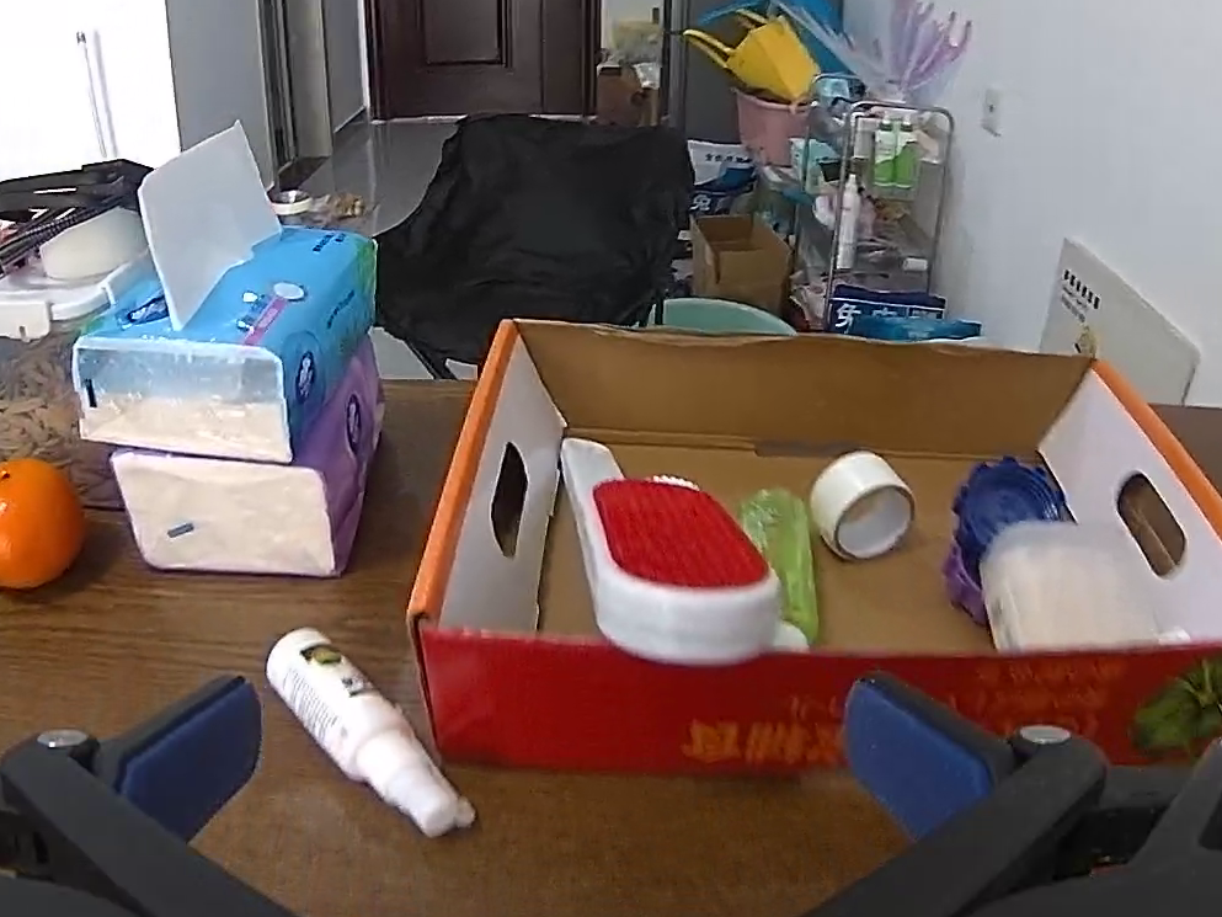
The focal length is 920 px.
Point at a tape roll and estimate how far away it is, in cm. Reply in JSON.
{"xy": [860, 506], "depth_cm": 40.5}
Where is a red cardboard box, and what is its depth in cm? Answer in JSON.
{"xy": [805, 719], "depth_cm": 29.1}
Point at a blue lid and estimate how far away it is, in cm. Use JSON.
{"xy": [1008, 504], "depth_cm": 37.2}
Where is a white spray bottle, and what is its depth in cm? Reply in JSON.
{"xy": [363, 731], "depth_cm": 30.3}
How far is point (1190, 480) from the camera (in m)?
0.353
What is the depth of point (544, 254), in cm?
168.0
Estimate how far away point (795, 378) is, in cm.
47.7
